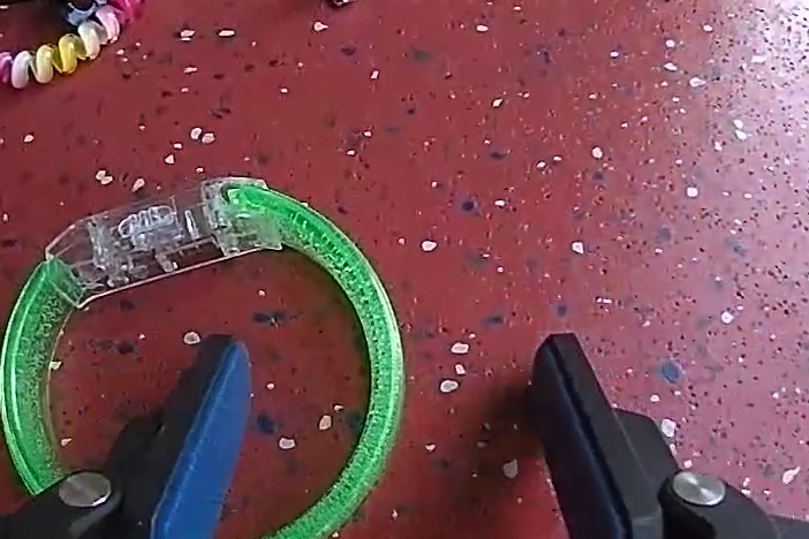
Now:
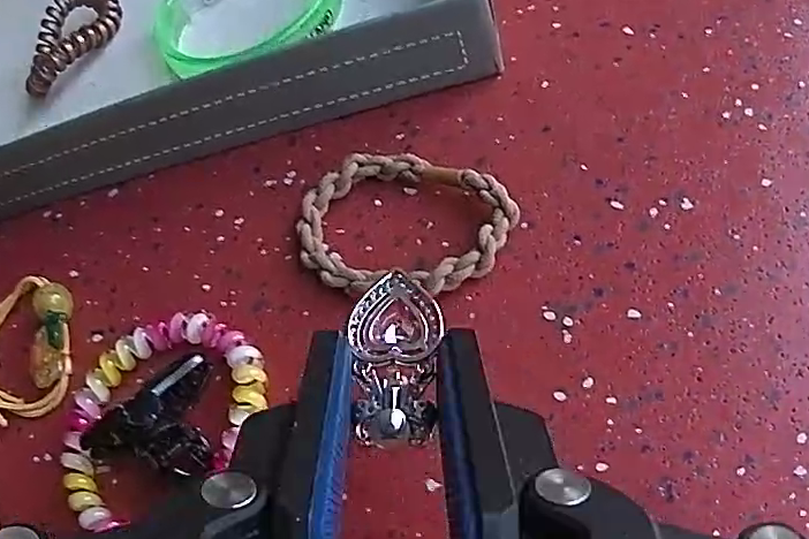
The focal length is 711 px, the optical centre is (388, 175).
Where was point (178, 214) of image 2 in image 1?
out of view
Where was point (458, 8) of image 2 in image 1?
out of view
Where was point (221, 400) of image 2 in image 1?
out of view
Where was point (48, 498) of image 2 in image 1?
out of view
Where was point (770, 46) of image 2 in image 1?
out of view
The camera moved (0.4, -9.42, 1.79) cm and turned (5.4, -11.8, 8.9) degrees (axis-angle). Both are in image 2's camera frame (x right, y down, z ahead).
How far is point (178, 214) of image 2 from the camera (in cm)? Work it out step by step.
Match in image 1: out of view, so can't triangulate
Depth by eye ≈ 22.9 cm
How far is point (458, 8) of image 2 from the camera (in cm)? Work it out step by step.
Match in image 1: out of view, so can't triangulate
Depth by eye ≈ 20.2 cm
